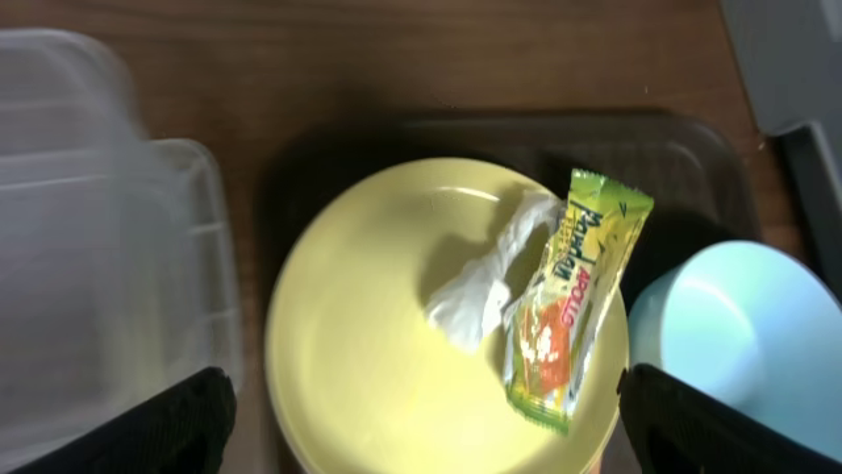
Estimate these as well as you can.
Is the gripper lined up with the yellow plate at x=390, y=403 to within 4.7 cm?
No.

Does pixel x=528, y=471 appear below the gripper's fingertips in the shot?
Yes.

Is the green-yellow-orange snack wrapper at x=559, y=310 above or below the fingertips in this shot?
Above.

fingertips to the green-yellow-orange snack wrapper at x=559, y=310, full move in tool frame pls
7.3 cm to the right; 6.2 cm down; 11.7 cm forward.

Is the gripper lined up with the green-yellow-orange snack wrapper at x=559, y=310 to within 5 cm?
No.

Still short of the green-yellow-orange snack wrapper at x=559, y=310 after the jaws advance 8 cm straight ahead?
Yes.

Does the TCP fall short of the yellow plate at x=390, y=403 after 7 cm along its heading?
Yes.

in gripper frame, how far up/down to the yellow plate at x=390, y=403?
10.3 cm down.

